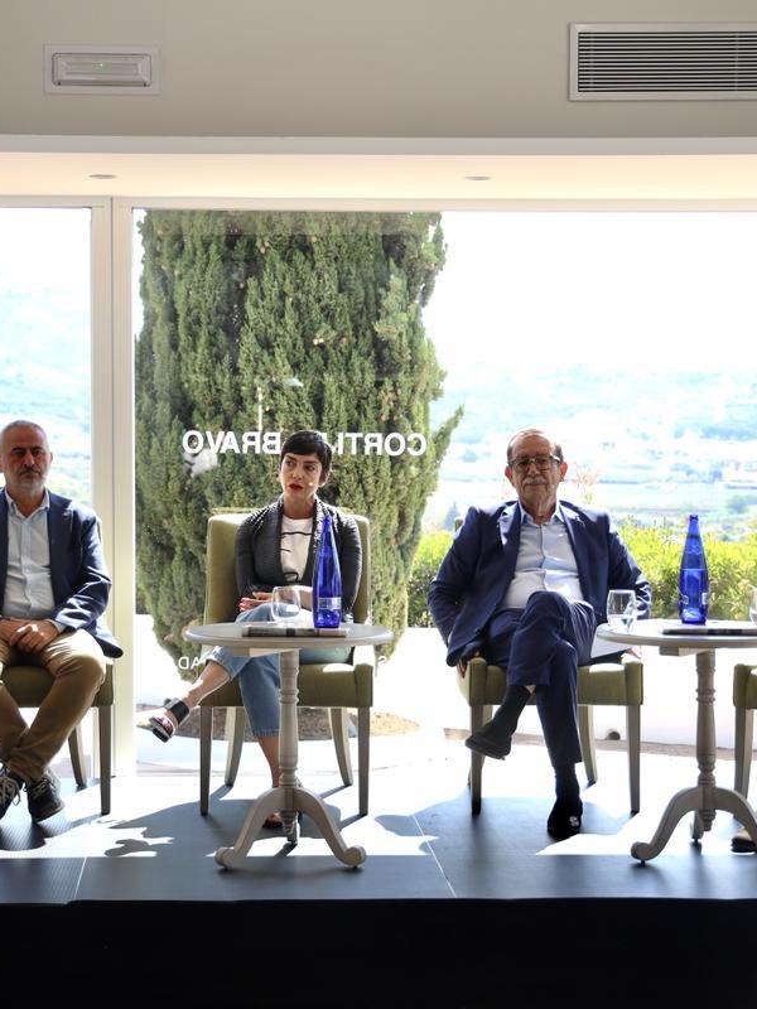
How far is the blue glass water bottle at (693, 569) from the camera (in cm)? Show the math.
Edges: (694, 514), (693, 624)
Actual size: about 34.2 cm
Size in pixels = sqrt((694 - 693)^2 + (624 - 514)^2) = 110 px
Focal length: about 1490 px
Depth = focal length * actual size / size in pixels = 1490 * 34.2 / 110 = 463.3 cm
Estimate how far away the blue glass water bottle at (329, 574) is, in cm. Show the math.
Edges: (327, 505), (326, 630)
Actual size: about 38.4 cm
Size in pixels = sqrt((327 - 326)^2 + (630 - 505)^2) = 125 px
Depth = focal length * actual size / size in pixels = 1490 * 38.4 / 125 = 457.7 cm
